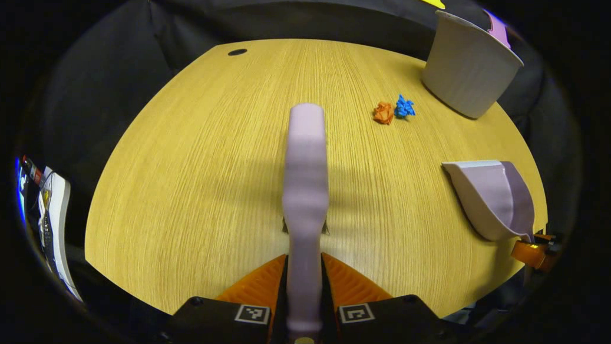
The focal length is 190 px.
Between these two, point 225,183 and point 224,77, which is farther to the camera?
point 224,77

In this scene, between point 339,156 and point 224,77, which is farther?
point 224,77

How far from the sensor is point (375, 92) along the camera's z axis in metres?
0.270

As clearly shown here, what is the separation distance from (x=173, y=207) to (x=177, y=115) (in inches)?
6.80

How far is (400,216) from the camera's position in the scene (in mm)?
167

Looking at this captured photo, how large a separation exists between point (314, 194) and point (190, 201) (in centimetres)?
13.3

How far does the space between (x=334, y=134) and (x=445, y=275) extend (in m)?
0.232

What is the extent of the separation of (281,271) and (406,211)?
13.8cm

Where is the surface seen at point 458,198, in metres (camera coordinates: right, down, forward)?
(0.195, 0.036, 0.177)

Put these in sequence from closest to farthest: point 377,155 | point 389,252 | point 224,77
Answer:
point 389,252 < point 377,155 < point 224,77

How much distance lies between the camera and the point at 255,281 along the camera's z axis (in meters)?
0.096

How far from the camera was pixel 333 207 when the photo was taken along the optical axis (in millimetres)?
171

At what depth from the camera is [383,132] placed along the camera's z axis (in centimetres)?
22.4

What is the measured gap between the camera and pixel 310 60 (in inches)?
12.57

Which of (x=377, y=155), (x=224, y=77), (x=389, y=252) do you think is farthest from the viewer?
(x=224, y=77)

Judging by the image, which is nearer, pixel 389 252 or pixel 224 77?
pixel 389 252

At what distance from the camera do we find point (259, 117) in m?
0.228

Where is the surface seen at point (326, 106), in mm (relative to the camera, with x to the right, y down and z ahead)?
(29, -104, 244)

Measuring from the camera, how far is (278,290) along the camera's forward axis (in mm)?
89

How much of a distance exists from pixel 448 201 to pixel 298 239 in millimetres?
186

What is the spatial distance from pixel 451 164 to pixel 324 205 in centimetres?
17.9

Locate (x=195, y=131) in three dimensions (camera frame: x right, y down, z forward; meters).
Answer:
(-0.150, -0.065, 0.217)

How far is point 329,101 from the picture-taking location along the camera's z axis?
25.0 cm
